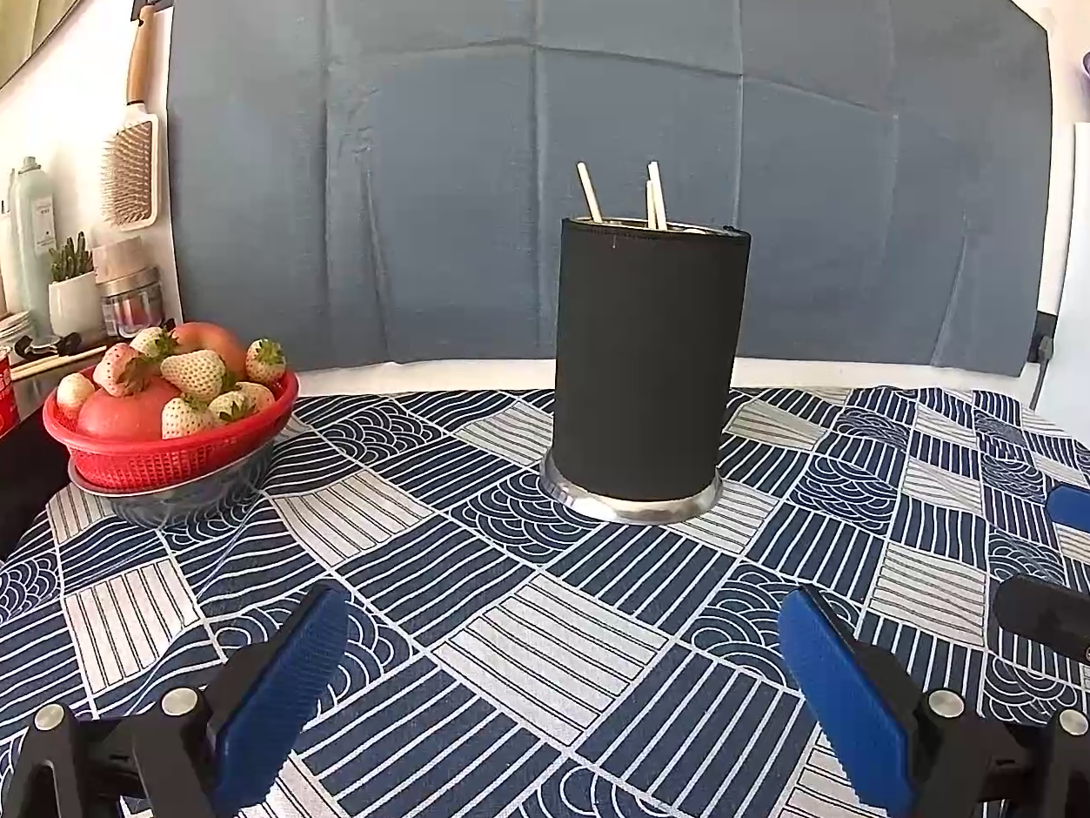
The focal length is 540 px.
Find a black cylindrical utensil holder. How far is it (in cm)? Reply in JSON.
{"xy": [646, 302], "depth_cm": 25.0}
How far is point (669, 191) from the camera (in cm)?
46.6
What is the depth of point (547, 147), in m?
0.434
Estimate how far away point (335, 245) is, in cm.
44.9
